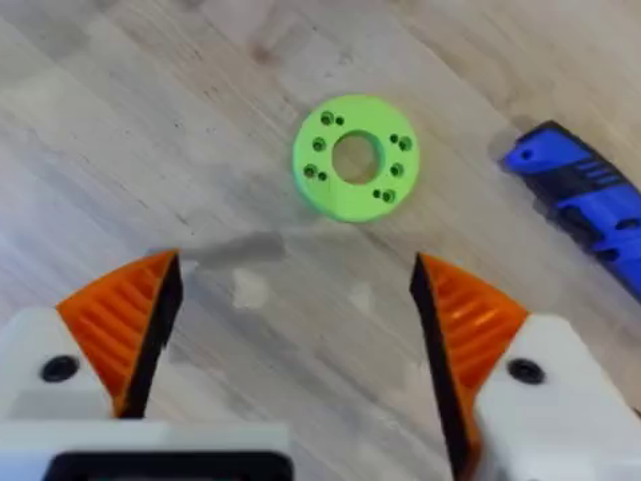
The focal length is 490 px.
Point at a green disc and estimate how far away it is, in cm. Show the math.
Pixel: (357, 158)
Edges: (355, 95), (355, 221)
Apparent size = 221 − 95 = 126 px
True size ≈ 8.7 cm
Depth = focal length × true size ÷ apparent size = 490 × 8.7 ÷ 126 = 33.8 cm
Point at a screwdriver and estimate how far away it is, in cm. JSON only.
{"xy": [608, 219], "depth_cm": 33.2}
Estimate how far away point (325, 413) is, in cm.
35.6
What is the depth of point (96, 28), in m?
0.343
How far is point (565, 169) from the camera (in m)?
0.333
